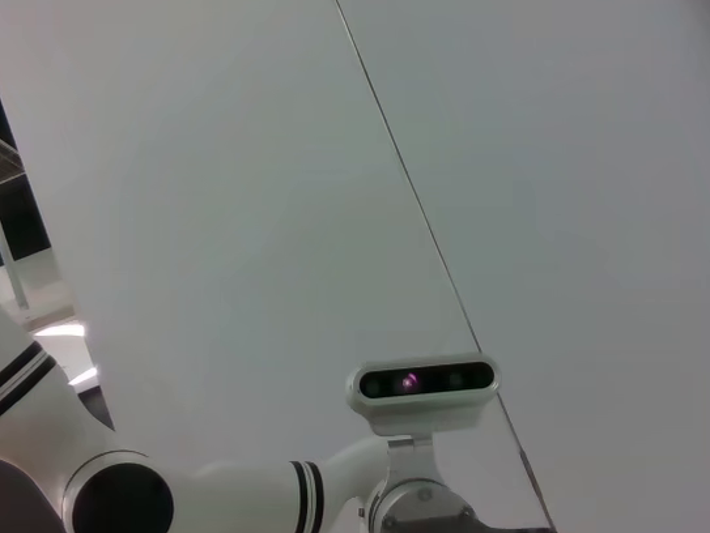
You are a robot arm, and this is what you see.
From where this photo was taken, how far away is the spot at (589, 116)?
822 mm
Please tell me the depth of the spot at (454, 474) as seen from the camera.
798 mm
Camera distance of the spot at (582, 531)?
776 mm
